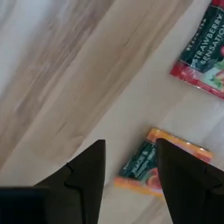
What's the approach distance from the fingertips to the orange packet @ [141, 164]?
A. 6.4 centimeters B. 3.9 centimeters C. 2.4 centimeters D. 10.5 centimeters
A
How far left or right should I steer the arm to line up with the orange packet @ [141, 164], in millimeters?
right 15 millimeters
